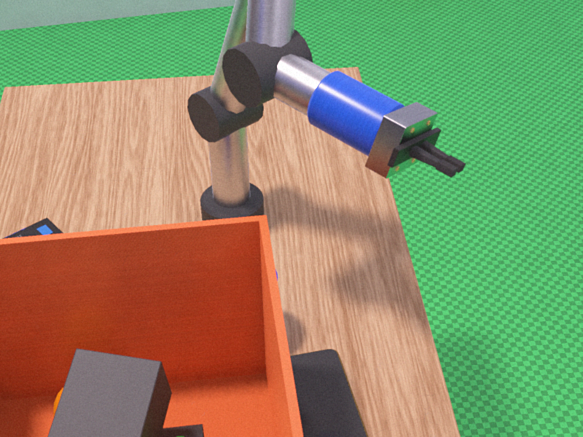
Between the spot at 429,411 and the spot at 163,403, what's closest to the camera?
the spot at 163,403
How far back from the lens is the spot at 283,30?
about 36.9 inches
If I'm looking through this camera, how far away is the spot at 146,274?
about 36.7 inches
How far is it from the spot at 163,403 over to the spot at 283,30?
about 14.8 inches
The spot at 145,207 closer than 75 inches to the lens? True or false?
true
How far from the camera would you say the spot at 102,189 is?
about 51.6 inches
